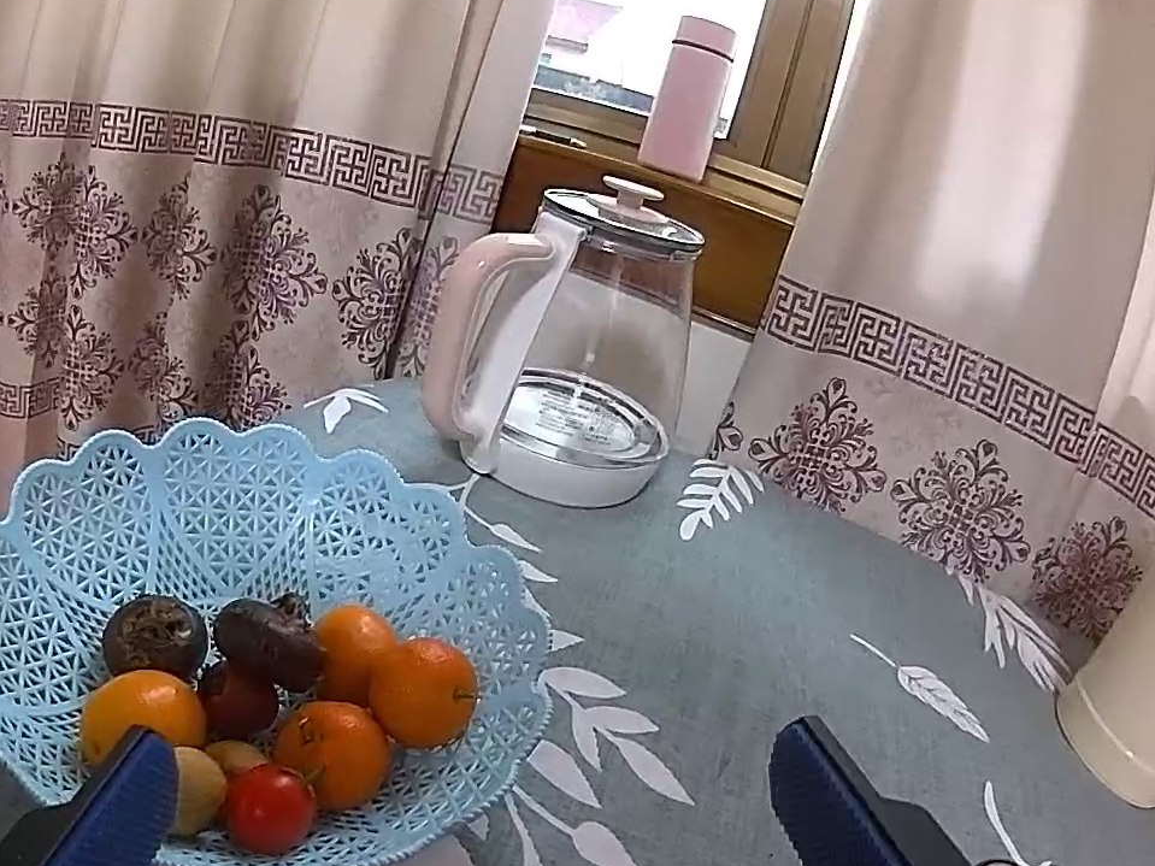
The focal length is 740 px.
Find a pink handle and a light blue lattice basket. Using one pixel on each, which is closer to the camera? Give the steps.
Pink handle: pixel (464, 284), depth: about 40.2 cm
Light blue lattice basket: pixel (210, 518), depth: about 32.0 cm
Compare the depths: 32.0 < 40.2
Answer: light blue lattice basket
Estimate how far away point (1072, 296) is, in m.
0.46
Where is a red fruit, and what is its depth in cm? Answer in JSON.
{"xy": [242, 702], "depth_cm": 24.3}
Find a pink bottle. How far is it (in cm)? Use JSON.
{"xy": [677, 137], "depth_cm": 60.8}
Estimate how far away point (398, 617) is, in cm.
31.9
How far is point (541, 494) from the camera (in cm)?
48.6
